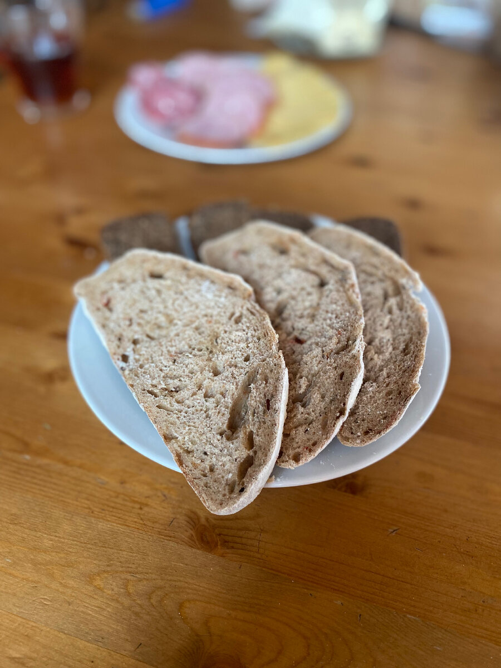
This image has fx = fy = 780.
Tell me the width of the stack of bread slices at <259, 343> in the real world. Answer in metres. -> 0.178 metres
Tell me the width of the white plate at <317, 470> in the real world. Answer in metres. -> 0.180 metres
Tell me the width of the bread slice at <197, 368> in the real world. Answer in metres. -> 0.093 metres
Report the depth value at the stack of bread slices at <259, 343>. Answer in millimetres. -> 412 millimetres
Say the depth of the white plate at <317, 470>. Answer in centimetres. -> 37.7 centimetres
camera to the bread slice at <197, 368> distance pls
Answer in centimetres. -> 41.2 centimetres
